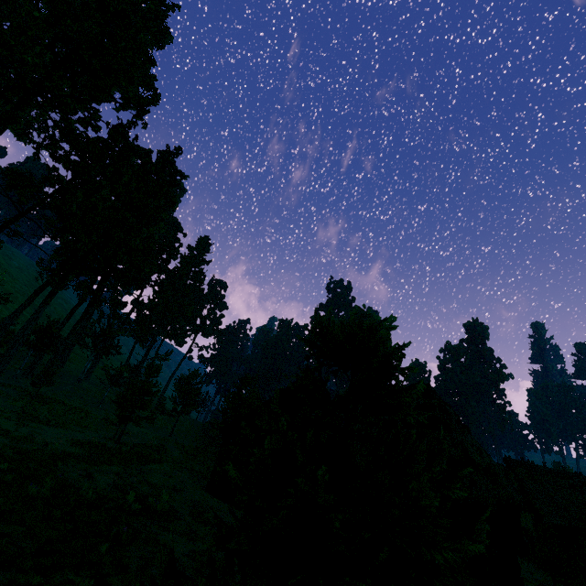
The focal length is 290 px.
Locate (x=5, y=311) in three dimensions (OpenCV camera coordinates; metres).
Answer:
(-48.34, 3.15, 49.19)

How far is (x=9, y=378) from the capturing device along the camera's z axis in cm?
3125

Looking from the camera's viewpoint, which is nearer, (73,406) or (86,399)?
(73,406)

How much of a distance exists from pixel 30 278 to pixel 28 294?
12.9 m

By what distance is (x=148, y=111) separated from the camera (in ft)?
86.3

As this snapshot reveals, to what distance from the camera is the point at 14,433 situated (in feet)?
41.7

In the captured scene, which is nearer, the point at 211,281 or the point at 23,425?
the point at 23,425

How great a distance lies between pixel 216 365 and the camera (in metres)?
71.8

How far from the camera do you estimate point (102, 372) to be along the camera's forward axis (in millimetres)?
56531

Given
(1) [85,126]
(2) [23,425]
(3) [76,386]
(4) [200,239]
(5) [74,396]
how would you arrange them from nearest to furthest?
1. (2) [23,425]
2. (1) [85,126]
3. (5) [74,396]
4. (3) [76,386]
5. (4) [200,239]

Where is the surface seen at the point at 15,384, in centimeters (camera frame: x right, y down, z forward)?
(-2771, 909, 2922)

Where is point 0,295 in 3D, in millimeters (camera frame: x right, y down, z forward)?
(-33572, 263, 33625)

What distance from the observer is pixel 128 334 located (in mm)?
52688

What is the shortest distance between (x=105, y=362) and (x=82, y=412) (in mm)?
41460

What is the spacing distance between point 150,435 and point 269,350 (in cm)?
4889

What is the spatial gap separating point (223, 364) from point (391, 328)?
7603cm

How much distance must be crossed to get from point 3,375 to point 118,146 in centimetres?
2714

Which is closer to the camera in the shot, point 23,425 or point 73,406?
point 23,425

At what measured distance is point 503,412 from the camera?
79.9 m

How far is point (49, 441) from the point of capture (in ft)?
42.0

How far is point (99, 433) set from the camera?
25828mm

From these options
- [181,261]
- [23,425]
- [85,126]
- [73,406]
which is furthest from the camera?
[181,261]

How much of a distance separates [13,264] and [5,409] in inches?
2868
